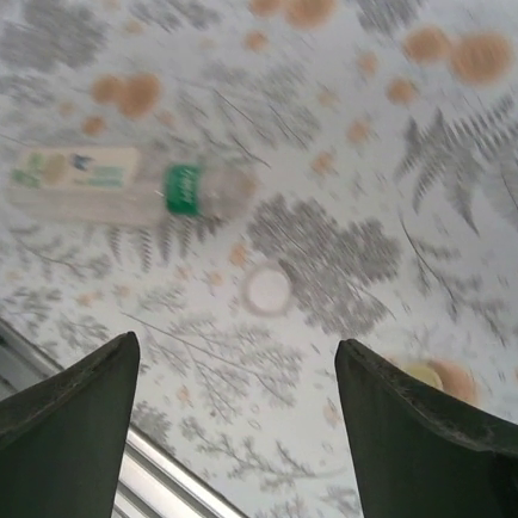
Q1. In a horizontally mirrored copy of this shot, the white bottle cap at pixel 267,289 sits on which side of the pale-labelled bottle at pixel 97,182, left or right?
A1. left

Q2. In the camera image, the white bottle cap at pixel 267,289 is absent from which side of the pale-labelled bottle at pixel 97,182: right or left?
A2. left

